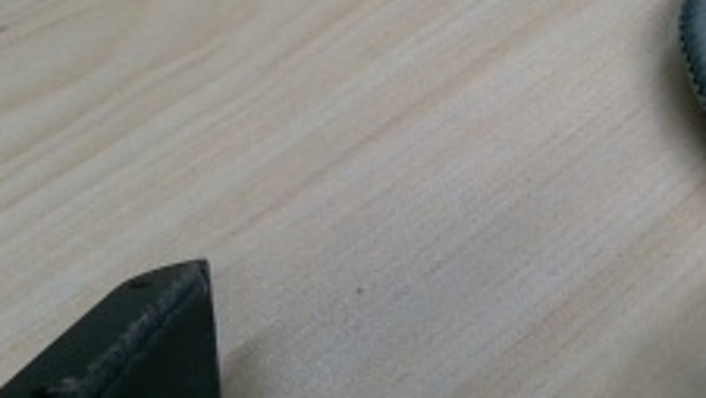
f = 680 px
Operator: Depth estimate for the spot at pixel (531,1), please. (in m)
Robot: 0.147
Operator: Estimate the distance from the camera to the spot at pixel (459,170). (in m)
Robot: 0.125
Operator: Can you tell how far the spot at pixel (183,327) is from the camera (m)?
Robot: 0.082
